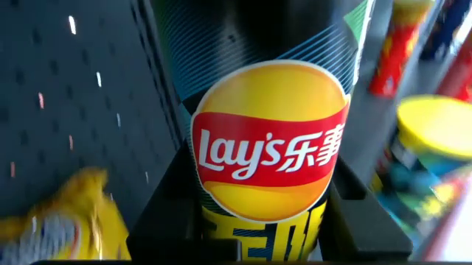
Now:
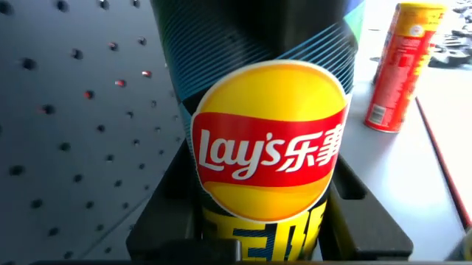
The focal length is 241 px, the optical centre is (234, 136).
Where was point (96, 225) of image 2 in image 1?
hidden
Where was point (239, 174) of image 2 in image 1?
moved
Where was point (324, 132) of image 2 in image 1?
on the gripper
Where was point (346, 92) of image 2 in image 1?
on the gripper
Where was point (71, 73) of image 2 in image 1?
hidden
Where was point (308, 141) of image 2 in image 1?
on the gripper
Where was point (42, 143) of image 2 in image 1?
hidden
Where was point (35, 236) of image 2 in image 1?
hidden
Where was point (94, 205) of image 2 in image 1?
hidden
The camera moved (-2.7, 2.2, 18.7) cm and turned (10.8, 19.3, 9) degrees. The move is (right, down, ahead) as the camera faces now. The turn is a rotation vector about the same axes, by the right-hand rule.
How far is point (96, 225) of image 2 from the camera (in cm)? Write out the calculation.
In image 1: hidden, so can't triangulate
Depth ~ 19.3 cm
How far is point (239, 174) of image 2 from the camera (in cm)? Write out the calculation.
In image 1: it moved, so can't triangulate
Depth ~ 6.3 cm
